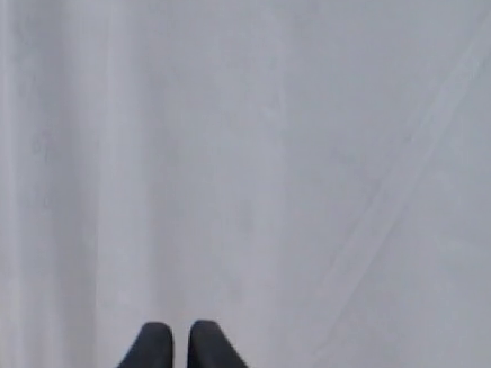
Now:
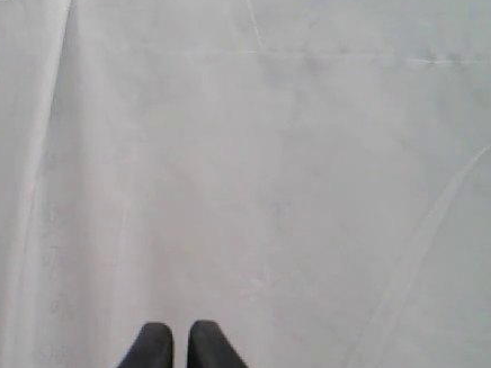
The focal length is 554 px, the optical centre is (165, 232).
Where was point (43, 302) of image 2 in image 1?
[23, 143]
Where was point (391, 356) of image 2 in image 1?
[424, 195]
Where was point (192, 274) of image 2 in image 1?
[193, 106]
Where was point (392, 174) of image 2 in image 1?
out of view
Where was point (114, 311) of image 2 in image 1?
[104, 152]
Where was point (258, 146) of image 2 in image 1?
out of view
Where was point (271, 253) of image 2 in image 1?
[290, 78]
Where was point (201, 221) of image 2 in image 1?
[204, 39]
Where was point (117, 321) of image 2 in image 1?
[108, 163]
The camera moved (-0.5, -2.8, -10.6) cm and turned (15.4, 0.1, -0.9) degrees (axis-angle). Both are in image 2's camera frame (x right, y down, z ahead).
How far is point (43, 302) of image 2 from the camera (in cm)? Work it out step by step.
In image 1: (23, 143)
Lens distortion: small
Corrected for the turn = (23, 143) rotated by (-15.4, -0.1, 0.9) degrees = (23, 291)
Parallax in x = 23 - 43 = -20 px
Pixels from centre = 23 - 165 = -142 px
Depth = (focal length * move right - pixels from centre * move ahead) / parallax = (554 * (-0.5) - (-142) * (-10.6)) / (-20) = (-277 - 1505.2) / (-20) = -1782.2 / (-20) = 89.1 cm
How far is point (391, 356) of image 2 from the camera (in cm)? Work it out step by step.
In image 1: (424, 195)
Lens distortion: small
Corrected for the turn = (424, 195) rotated by (-15.4, -0.1, 0.9) degrees = (427, 350)
Parallax in x = 427 - 391 = 36 px
Pixels from centre = 427 - 165 = 262 px
Depth = (focal length * move right - pixels from centre * move ahead) / parallax = (554 * (-0.5) - 262 * (-10.6)) / 36 = (-277 - (-2777.2)) / 36 = 2500.2 / 36 = 69.4 cm
